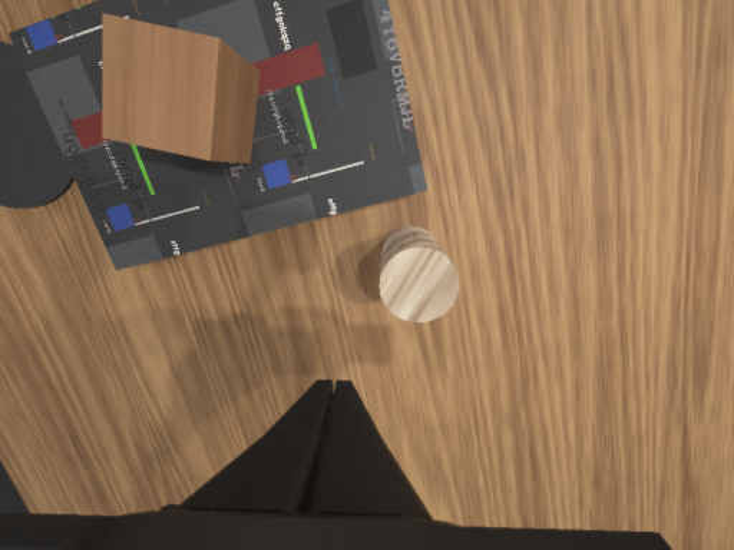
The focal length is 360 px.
Query: Identify whether the cylinder seen at [416, 275] is left or right of the gripper in the image. Reply in plain English.
Result: The cylinder seen at [416, 275] is positioned to the gripper's right.
Query: Identify whether the cube seen at [177, 90] is left or right of the gripper in the image. Reply in plain English.
Result: The cube seen at [177, 90] is positioned to the gripper's left.
Query: Identify whether the book seen at [301, 126] is left or right of the gripper in the image. Reply in plain English.
Result: The book seen at [301, 126] is positioned to the gripper's left.
Query: Identify whether the coaster seen at [26, 142] is left or right of the gripper in the image. Reply in plain English.
Result: The coaster seen at [26, 142] is positioned to the gripper's left.
Query: Identify whether pixel [435, 119] is left or right of the gripper in the image. Reply in plain English.
Result: Pixel [435, 119] is positioned to the gripper's right.
Query: Identify whether pixel [128, 82] is left or right of the gripper in the image. Reply in plain English.
Result: Pixel [128, 82] is positioned to the gripper's left.
Query: What left/right and up/down correction puts pixel [704, 148] dead ahead of the jaws? Reply in plain English.
Result: The planar move that aligns the end effector with pixel [704, 148] is 7.9 inches right and 3.0 inches up.
Query: What forward advance puts the fingertips level with the coaster seen at [26, 142]? Reply in plain English.
Result: In the gripper's forward direction, the gap from the tips to the coaster seen at [26, 142] measures 5.4 inches.
